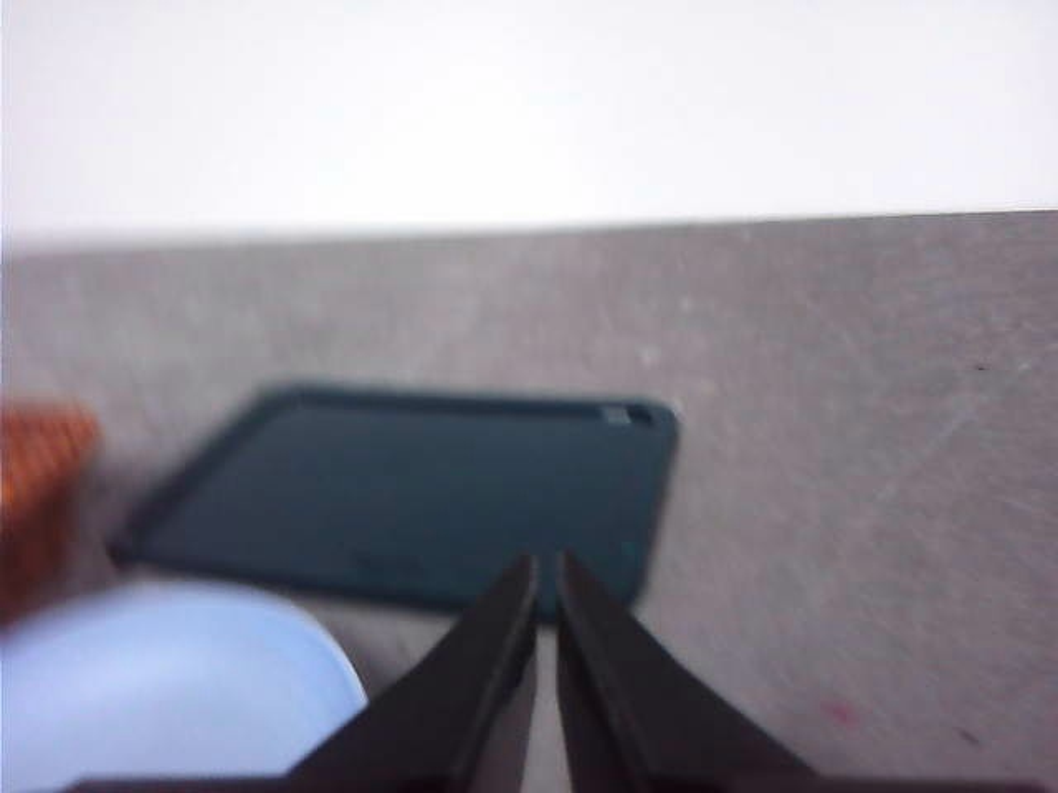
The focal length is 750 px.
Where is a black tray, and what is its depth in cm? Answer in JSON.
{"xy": [414, 496], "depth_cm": 36.8}
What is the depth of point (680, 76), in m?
0.662
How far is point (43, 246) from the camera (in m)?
0.897
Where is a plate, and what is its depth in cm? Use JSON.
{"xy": [166, 693], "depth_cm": 28.9}
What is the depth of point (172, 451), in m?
0.442
